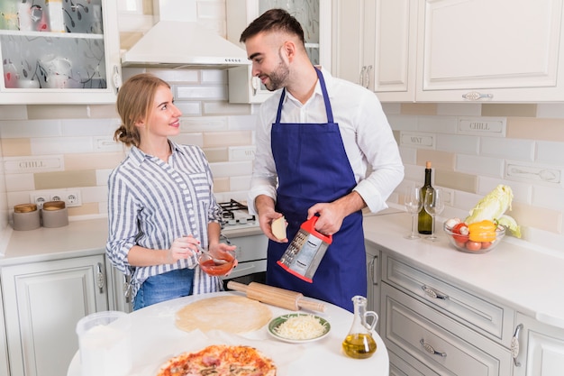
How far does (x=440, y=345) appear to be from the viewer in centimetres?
200

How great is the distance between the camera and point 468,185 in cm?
248

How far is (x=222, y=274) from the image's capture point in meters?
1.65

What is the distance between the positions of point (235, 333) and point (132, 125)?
0.83m

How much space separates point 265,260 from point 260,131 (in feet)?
2.55

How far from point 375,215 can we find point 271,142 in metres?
1.00

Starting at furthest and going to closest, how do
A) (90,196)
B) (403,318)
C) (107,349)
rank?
(90,196)
(403,318)
(107,349)

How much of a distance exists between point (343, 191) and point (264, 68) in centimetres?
53

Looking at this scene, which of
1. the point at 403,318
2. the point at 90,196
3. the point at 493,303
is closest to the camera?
the point at 493,303

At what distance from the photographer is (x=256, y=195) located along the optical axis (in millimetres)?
2012

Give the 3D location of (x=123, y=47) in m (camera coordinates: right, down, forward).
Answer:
(-0.82, -0.73, 2.68)

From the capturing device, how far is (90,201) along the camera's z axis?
2.76m

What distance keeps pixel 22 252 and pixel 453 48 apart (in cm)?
196

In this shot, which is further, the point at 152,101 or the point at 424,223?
the point at 424,223

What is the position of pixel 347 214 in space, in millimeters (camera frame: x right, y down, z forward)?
(223, 89, 1773)

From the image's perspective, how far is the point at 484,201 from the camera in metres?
2.16

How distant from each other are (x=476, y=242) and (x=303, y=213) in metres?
0.71

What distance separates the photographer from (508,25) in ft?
5.91

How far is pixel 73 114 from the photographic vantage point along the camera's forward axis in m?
2.66

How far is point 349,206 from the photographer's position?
70.2 inches

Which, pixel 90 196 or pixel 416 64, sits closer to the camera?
pixel 416 64

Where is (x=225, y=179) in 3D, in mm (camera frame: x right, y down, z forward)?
(-329, -47, 3041)

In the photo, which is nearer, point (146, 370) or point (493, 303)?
point (146, 370)
